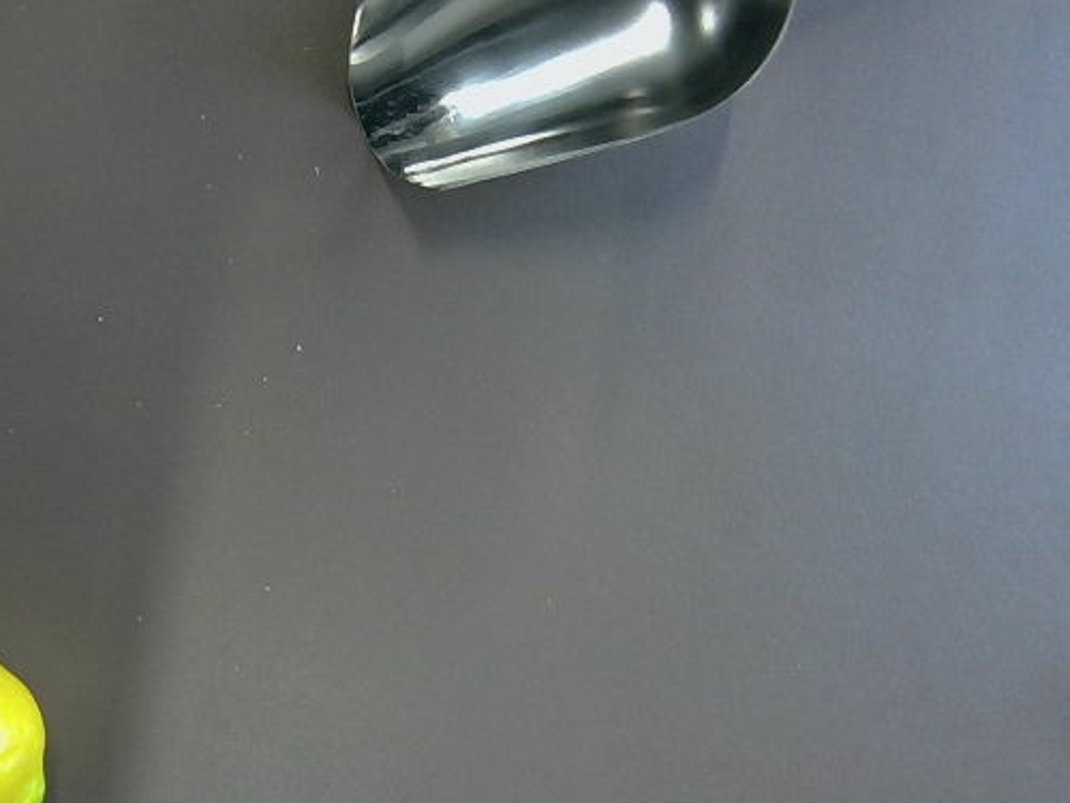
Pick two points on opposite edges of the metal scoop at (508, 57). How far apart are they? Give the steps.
Physical span ≈ 13.8 cm
Edge pixels: (349, 57), (767, 57)
Span in the image = 767 − 349 = 418 px
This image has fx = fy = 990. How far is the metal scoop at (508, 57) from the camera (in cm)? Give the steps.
Distance = focal length × physical span ÷ span in the image = 990 × 13.8 ÷ 418 = 32.7 cm
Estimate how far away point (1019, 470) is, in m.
0.371
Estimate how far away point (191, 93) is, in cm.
35.0
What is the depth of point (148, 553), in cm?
35.6
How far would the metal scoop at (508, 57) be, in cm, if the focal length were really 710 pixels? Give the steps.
Distance = focal length × physical span ÷ span in the image = 710 × 13.8 ÷ 418 = 23.4 cm
